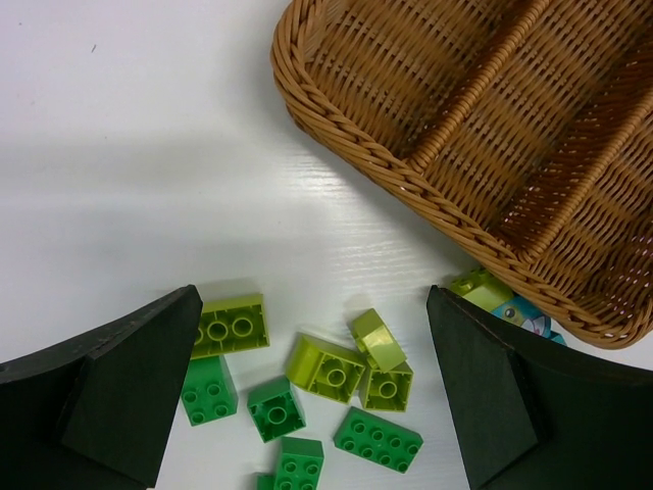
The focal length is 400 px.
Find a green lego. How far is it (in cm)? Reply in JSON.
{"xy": [365, 436], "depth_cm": 30.3}
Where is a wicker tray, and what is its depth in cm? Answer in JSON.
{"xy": [500, 114], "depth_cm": 27.4}
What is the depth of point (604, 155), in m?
0.230
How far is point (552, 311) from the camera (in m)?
0.244
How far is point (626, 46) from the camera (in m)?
0.274
